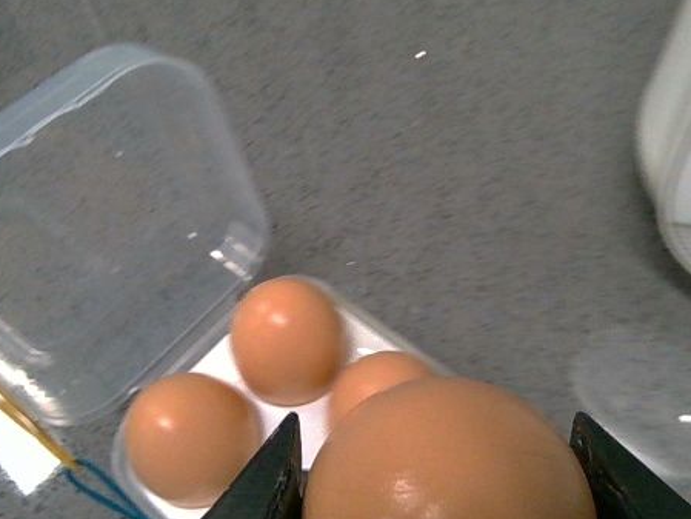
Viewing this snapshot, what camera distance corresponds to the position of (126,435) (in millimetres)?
188

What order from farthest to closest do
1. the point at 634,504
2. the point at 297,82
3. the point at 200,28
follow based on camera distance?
the point at 200,28, the point at 297,82, the point at 634,504

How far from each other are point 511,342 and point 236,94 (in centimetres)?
22.1

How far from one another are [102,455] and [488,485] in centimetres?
21.3

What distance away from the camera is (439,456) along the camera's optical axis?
0.242 feet

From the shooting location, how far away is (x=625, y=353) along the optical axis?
0.239 metres

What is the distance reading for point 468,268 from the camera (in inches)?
10.74

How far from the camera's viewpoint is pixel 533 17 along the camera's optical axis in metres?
0.373

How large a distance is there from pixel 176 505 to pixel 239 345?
0.179ft

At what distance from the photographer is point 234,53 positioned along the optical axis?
1.290 ft

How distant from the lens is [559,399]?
23.2 cm

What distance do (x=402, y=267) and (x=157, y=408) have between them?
0.130m

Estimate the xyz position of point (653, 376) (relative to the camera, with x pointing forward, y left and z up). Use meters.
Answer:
(0.231, -0.120, -0.046)

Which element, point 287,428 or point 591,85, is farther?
point 591,85

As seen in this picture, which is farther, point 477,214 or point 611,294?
point 477,214

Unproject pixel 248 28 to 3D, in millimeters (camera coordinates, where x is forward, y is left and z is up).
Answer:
(407, 62, 149)

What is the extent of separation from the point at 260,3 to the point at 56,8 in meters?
0.158

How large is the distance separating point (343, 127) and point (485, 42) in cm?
10.4

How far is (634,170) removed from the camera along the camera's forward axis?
0.962 ft

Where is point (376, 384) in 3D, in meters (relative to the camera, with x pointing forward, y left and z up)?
(0.180, -0.009, -0.037)

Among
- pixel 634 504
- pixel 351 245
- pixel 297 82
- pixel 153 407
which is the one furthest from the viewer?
pixel 297 82

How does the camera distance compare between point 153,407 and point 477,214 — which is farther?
point 477,214

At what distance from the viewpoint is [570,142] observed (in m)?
0.310
